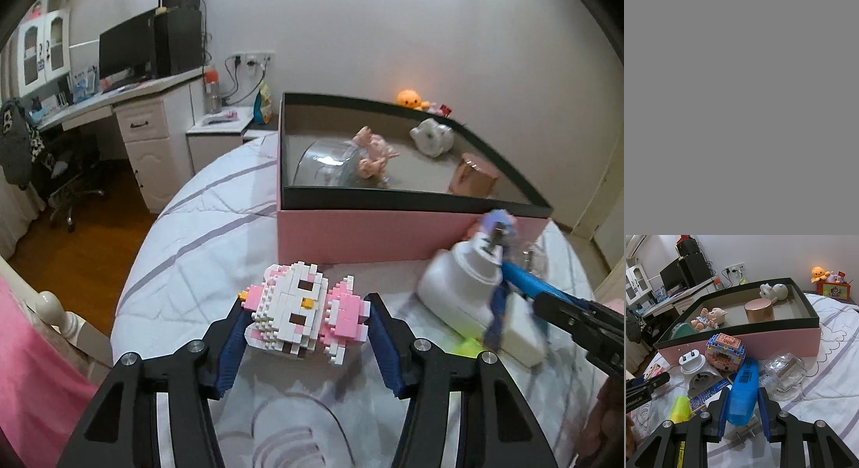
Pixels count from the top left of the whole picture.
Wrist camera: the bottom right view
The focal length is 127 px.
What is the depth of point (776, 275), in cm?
106.8
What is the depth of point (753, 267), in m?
1.074
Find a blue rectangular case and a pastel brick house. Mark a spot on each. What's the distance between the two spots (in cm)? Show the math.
Blue rectangular case: pixel (744, 393), depth ≈ 10.8 cm
Pastel brick house: pixel (726, 352), depth ≈ 14.7 cm
Offset across the image ≈ 4.3 cm
Depth offset = 14.7 - 10.8 = 3.9 cm
Total distance = sqrt(offset across the image^2 + depth offset^2) = sqrt(4.3^2 + 3.9^2) = 5.8 cm
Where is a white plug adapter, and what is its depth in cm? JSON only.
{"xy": [696, 371], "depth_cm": 14.5}
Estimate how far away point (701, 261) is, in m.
1.027
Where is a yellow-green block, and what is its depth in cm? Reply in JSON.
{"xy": [680, 408], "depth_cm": 13.5}
